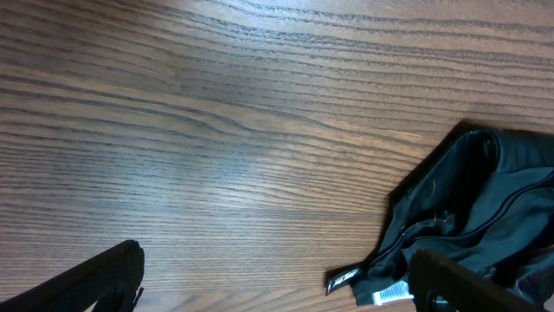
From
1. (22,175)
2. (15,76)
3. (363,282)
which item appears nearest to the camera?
(15,76)

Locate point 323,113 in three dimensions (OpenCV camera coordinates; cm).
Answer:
(2.8, -2.7, 17.5)

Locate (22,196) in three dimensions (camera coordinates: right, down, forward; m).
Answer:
(-0.138, 0.021, 0.150)

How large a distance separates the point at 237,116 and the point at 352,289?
0.222 metres

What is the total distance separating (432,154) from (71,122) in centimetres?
23.8

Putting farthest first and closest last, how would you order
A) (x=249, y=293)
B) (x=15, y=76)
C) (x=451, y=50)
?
(x=249, y=293)
(x=451, y=50)
(x=15, y=76)

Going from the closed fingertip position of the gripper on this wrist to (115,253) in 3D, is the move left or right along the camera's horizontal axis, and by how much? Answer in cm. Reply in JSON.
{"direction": "left", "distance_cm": 4.6}

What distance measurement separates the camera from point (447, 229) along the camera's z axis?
9.75 inches

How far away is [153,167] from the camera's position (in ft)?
0.531

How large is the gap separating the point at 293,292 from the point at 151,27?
0.791 feet

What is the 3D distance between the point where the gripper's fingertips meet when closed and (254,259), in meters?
0.140

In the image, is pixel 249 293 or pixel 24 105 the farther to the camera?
pixel 249 293

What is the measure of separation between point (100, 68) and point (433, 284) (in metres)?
0.159

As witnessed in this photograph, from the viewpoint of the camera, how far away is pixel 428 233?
252 mm

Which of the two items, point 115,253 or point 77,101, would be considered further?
point 77,101

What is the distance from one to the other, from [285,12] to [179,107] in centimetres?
7.3

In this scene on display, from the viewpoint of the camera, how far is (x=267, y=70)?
5.98 inches

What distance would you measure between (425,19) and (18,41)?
7.94 inches

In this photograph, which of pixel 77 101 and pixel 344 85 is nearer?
pixel 77 101

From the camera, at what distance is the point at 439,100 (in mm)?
194

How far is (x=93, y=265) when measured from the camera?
72 millimetres

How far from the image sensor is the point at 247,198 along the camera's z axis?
0.629 ft

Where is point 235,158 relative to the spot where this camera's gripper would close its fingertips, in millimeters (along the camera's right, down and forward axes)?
(-25, -33, 78)

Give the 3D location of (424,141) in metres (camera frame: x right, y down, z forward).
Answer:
(0.109, -0.011, 0.210)

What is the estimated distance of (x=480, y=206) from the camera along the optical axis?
0.236 metres

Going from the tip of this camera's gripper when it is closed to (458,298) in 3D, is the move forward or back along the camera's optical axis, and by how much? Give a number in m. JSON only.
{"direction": "back", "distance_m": 0.025}

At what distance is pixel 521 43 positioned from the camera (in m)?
0.189
